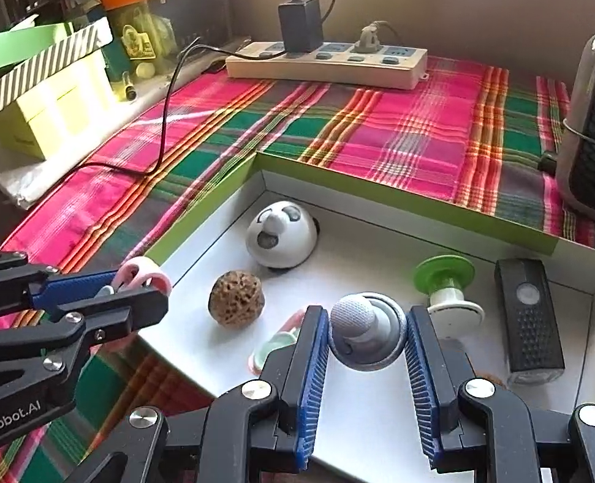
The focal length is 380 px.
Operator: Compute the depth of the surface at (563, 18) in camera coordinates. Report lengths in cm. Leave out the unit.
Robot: 32.3
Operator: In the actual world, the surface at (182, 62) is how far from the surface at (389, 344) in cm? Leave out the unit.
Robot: 55.0
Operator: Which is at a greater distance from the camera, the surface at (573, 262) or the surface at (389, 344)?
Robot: surface at (573, 262)
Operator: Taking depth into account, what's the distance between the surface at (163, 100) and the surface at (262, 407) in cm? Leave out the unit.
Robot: 47.2
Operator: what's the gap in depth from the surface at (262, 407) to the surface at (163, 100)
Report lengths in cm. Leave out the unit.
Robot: 37.9
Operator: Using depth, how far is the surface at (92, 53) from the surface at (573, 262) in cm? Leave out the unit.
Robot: 57.5
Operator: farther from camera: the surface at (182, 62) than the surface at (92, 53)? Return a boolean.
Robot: true
